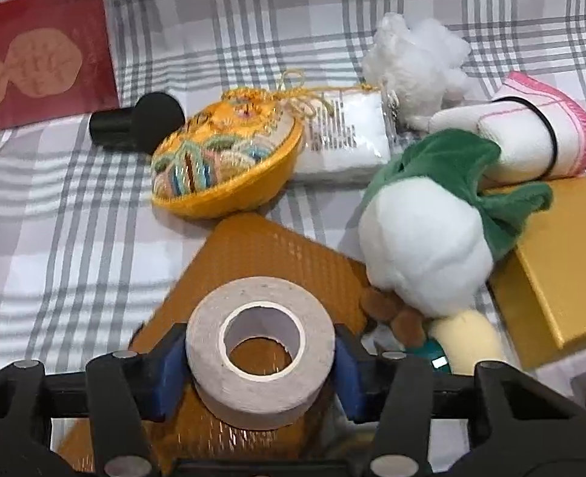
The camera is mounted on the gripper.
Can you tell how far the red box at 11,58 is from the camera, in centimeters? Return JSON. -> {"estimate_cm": 21.4}
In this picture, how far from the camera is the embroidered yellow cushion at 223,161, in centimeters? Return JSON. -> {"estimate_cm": 18.9}
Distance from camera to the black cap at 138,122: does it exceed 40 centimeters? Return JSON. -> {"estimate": false}
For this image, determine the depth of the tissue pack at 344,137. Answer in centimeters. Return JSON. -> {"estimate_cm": 23.0}
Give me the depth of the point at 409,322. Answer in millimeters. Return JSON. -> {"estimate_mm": 173}
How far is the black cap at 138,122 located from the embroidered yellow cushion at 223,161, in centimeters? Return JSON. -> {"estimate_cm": 7.7}
